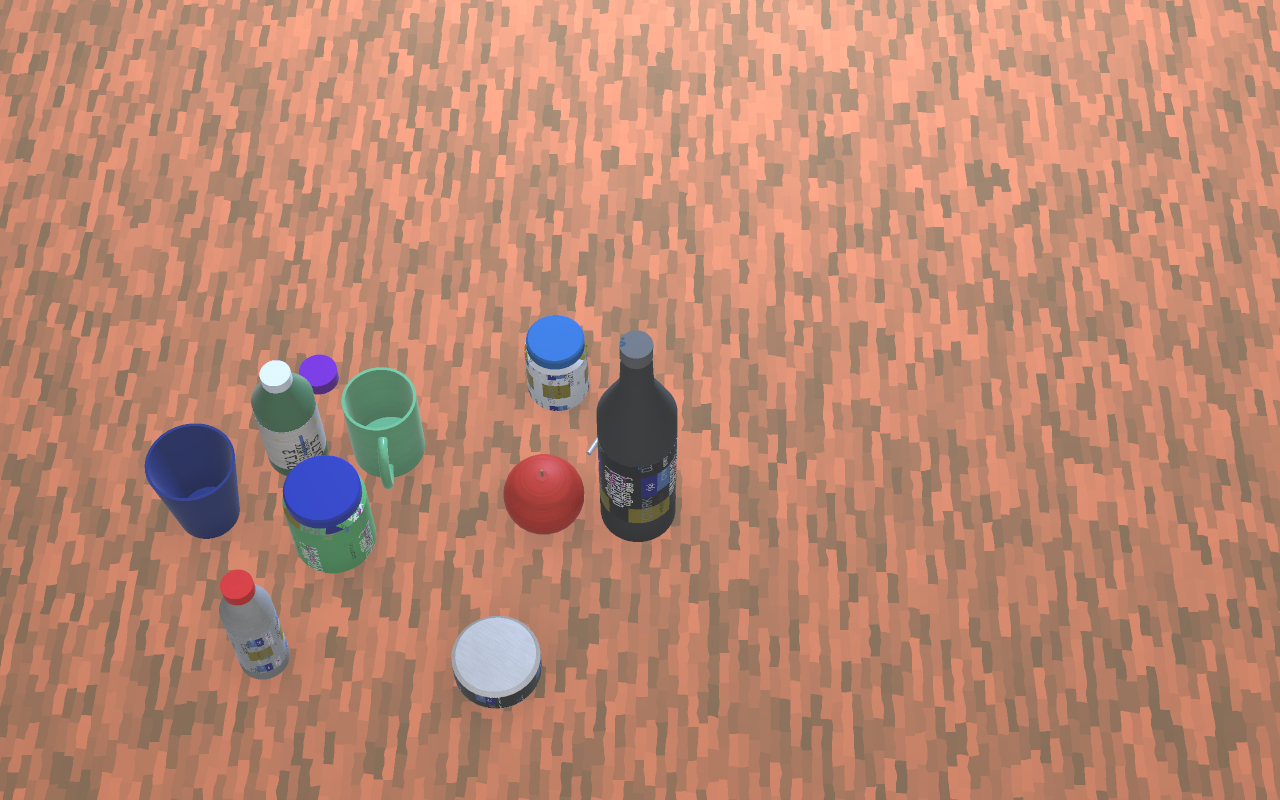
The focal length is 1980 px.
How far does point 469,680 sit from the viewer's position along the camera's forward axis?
1869 millimetres

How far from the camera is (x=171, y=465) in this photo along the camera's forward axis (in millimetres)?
1966

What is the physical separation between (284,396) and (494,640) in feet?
1.029

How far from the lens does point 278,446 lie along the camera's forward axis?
77.85 inches

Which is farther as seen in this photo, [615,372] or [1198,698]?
[615,372]

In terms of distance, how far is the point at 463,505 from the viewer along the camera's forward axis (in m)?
2.009

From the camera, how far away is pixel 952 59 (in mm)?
2323

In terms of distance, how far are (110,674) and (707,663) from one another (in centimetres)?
57.6

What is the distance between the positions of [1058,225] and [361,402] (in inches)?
31.18

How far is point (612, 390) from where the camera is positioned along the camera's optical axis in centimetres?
181.9

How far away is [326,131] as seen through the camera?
89.33 inches

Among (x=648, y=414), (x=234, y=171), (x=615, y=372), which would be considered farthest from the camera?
(x=234, y=171)

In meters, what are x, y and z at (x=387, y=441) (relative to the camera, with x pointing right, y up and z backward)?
(-0.250, -0.041, -1.961)

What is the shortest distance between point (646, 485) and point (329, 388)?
392mm

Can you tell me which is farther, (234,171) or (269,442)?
(234,171)

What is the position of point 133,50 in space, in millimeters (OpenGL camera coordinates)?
(-597, 412, -2336)

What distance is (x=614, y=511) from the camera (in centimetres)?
194.8
